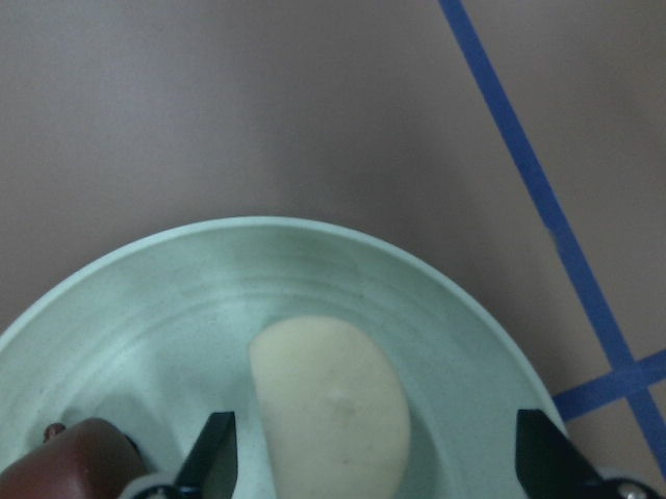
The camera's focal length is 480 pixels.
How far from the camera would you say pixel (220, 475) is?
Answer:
Its depth is about 12.8 centimeters.
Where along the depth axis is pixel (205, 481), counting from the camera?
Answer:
11.4 centimeters.
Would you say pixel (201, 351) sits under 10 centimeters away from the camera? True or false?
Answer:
false
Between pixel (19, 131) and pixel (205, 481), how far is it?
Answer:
Looks like 15.8 centimeters.
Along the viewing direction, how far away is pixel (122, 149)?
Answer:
Roughly 19.0 centimeters from the viewpoint.
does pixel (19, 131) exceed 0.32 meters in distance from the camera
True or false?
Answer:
false
